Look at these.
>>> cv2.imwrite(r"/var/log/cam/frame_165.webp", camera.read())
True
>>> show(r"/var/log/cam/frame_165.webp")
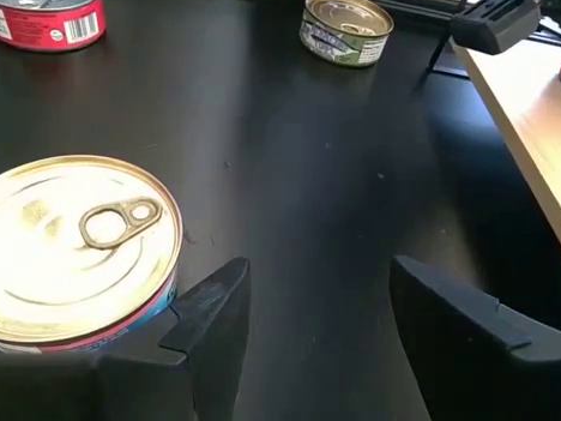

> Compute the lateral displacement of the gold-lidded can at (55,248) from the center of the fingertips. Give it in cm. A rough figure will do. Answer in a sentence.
Seen from the wrist camera, the gold-lidded can at (55,248) is offset from the fingertips by 10 cm left.
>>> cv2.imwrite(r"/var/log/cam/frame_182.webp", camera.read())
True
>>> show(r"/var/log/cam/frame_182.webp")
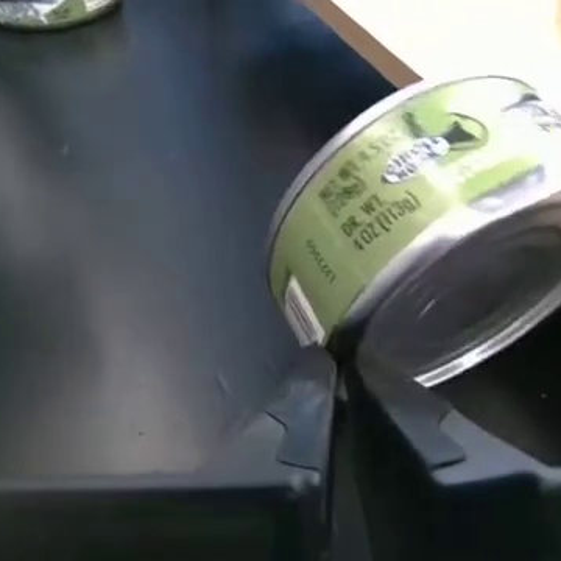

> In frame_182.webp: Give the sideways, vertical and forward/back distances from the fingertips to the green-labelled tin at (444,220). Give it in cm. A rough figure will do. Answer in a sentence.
Relative to the gripper's fingertips, the green-labelled tin at (444,220) is positioned 2 cm right, 3 cm up and 1 cm back.
